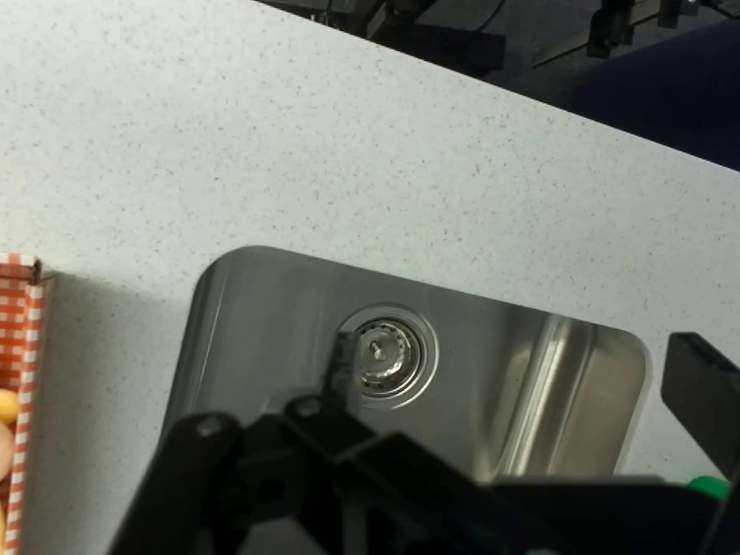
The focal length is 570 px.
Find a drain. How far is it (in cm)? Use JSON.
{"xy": [396, 336], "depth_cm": 60.9}
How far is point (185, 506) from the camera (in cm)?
8.8
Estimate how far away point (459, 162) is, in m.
0.418
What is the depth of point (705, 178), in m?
0.471
